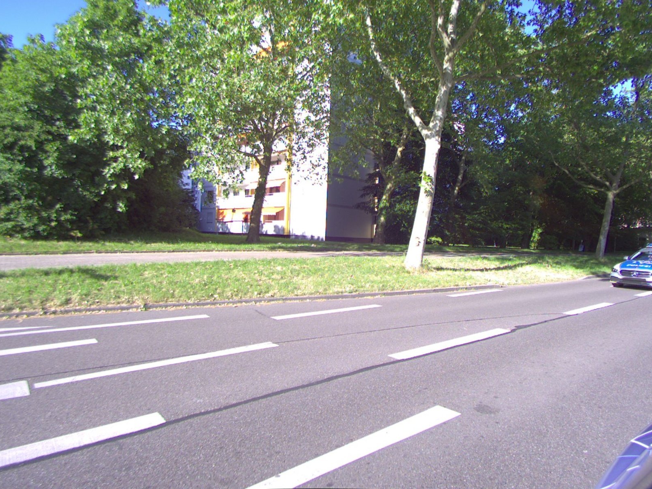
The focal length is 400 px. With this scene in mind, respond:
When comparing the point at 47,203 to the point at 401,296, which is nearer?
the point at 401,296

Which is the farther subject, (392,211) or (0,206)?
(392,211)

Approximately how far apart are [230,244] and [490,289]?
37.8 feet

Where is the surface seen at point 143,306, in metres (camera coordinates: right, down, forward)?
(-3.65, 1.20, 8.04)

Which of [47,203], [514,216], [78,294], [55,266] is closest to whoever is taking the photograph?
[78,294]

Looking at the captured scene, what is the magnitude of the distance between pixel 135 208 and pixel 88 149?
3.85m

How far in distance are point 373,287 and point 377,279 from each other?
0.88 meters

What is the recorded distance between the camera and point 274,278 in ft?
36.2

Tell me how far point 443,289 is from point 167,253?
32.1 ft

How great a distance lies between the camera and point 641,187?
144 ft

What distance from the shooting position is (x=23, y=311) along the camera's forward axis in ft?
23.2

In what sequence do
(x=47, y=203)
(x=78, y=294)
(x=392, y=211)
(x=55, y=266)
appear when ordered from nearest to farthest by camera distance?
1. (x=78, y=294)
2. (x=55, y=266)
3. (x=47, y=203)
4. (x=392, y=211)

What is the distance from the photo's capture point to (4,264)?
1051 cm

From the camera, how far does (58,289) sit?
26.3 feet

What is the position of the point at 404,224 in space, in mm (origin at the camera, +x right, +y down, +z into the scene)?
(6109, -1514, 31613)

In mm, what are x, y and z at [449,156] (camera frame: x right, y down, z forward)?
(9831, -6778, 32362)

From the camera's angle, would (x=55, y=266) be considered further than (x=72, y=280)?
Yes

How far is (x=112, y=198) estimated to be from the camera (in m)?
17.3

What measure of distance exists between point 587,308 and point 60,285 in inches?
466

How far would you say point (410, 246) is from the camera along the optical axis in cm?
1435

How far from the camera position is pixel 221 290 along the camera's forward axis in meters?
9.44

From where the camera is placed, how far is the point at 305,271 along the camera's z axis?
1229 cm

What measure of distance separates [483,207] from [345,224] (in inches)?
490
